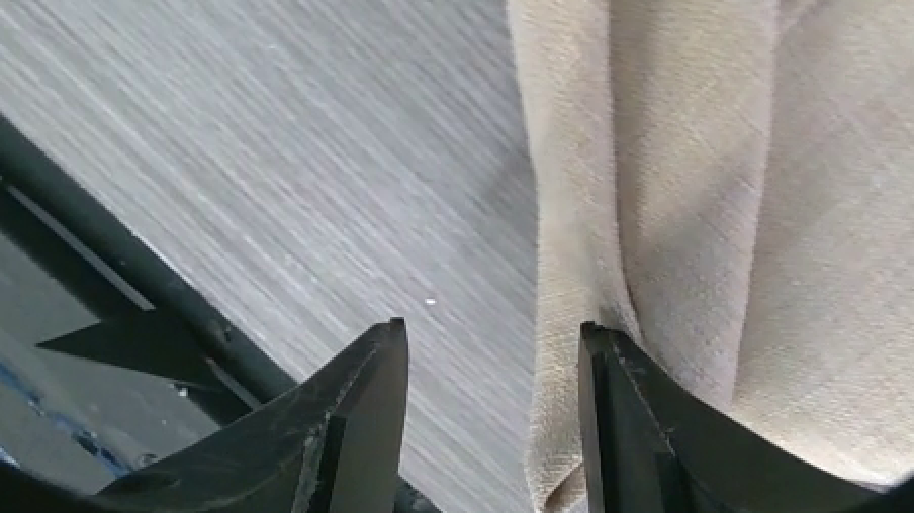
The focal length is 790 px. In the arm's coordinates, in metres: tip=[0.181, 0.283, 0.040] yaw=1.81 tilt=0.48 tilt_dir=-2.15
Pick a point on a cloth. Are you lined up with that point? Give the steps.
Cloth: at (832, 9)
Spot straight below the gripper: (526, 294)
Error right in the image ≈ 0.048 m
Error up in the image ≈ 0.061 m
Image right, in the arm's axes = (cos(yaw), sin(yaw)) = (cos(1.81), sin(1.81)) = (-0.237, 0.972)
Image up, in the arm's axes = (-sin(yaw), cos(yaw)) = (-0.972, -0.237)
Move = error right · image right + error up · image up = 0.048 · (-0.237, 0.972) + 0.061 · (-0.972, -0.237) = (-0.071, 0.032) m
Goal = tip + move = (0.181, 0.283) + (-0.071, 0.032) = (0.110, 0.315) m
Distance to move = √((-0.071)² + 0.032²) = 0.078 m
Lined up (within 0.02 m)? 0.078 ≥ 0.02, so no
